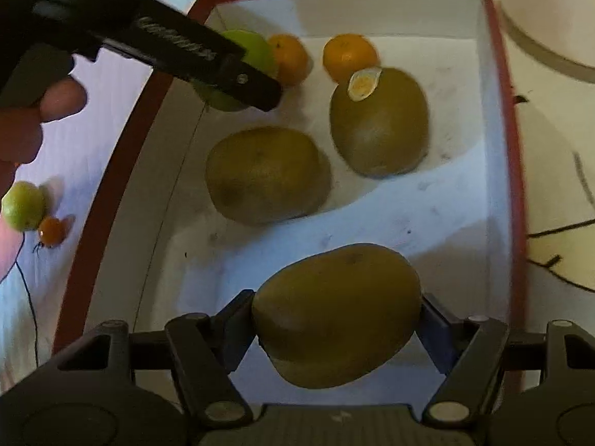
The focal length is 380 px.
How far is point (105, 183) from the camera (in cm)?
19.1
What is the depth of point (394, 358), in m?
0.188
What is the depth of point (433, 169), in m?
0.231
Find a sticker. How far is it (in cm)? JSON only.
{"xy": [364, 85], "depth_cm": 20.3}
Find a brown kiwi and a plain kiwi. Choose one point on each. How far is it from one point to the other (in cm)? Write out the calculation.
Brown kiwi: pixel (338, 314), depth ≈ 11.0 cm
Plain kiwi: pixel (266, 175), depth ≈ 19.5 cm
Difference in the image plane ≈ 6.1 cm
Depth difference = 19.5 − 11.0 = 8.5 cm
Total distance = √(difference in the image plane² + depth difference²) = √(6.1² + 8.5²) = 10.5 cm
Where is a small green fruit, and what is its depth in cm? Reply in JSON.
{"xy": [24, 206], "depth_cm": 25.4}
